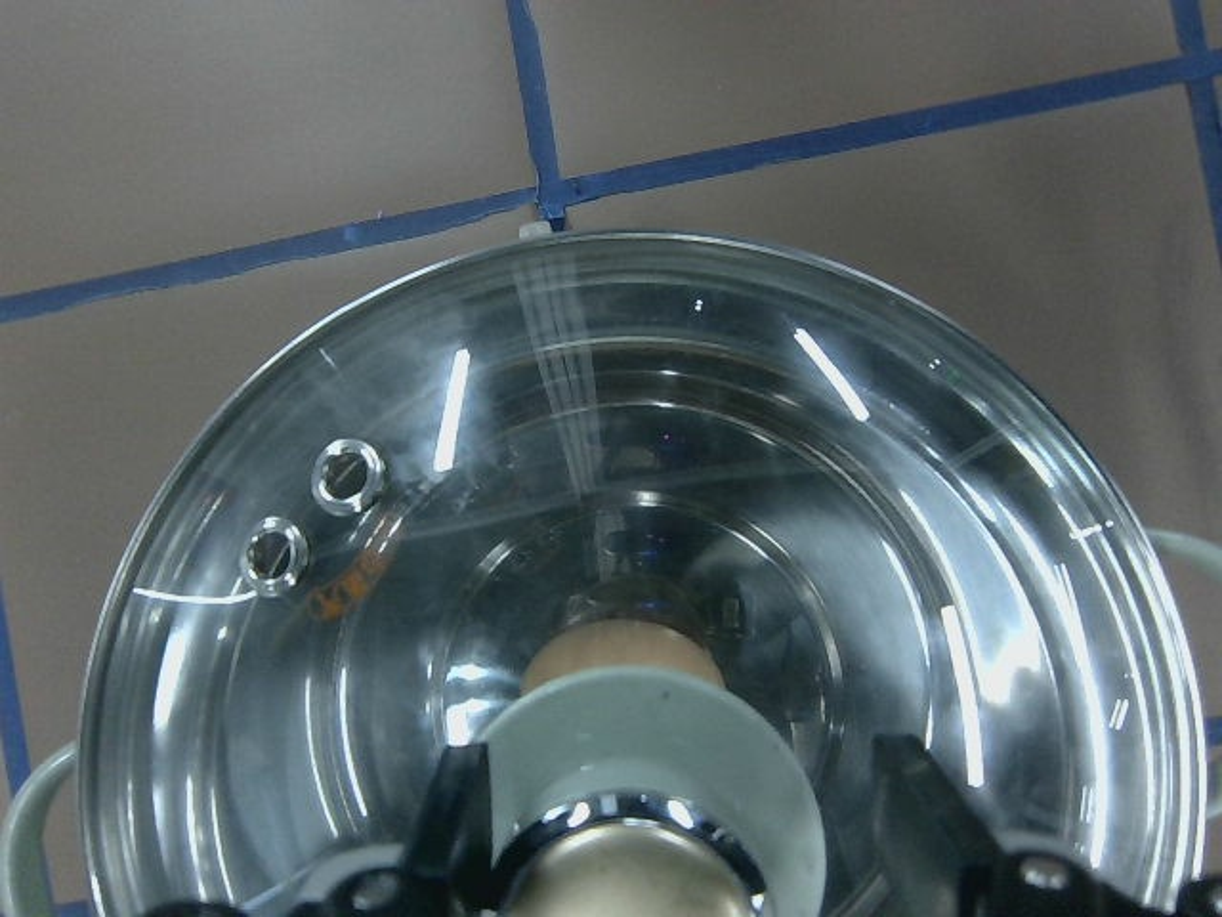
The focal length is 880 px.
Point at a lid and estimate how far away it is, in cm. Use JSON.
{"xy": [583, 438], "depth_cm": 22.8}
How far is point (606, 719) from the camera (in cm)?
15.2
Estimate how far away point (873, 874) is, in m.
0.211
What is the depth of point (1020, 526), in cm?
20.3
